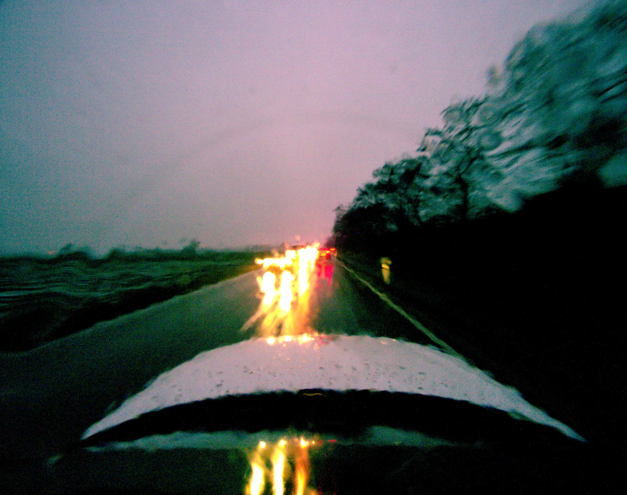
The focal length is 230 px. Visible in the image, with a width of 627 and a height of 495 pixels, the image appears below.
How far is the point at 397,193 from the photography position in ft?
71.7

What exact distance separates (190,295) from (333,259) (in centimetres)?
1655

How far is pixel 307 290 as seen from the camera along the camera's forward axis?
8.58 metres

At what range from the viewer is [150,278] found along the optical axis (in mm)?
23400

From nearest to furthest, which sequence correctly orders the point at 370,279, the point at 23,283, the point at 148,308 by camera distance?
1. the point at 148,308
2. the point at 370,279
3. the point at 23,283

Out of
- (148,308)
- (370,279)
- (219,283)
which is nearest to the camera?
(148,308)

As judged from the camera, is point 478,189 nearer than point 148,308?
No

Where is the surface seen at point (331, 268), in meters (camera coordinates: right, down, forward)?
(1.34, 2.22, 24.02)

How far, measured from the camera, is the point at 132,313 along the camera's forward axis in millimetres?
6226

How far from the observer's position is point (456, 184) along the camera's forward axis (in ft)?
46.1

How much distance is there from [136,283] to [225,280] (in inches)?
419

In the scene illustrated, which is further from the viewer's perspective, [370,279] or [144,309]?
[370,279]

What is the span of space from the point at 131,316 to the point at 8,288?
24.9 meters

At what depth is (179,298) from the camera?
809 cm

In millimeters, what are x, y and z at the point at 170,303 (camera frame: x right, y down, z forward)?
(-4756, 1823, 7559)

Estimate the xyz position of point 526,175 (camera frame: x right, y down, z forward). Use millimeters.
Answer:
(8395, -2811, 9427)

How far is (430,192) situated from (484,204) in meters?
3.31

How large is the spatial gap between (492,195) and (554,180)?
6.66m

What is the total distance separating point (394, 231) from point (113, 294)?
2625 centimetres

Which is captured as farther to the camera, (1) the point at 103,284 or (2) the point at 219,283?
(1) the point at 103,284

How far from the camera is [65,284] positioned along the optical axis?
21.3 metres

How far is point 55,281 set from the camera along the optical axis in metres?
23.7

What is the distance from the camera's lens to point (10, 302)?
42.7 ft
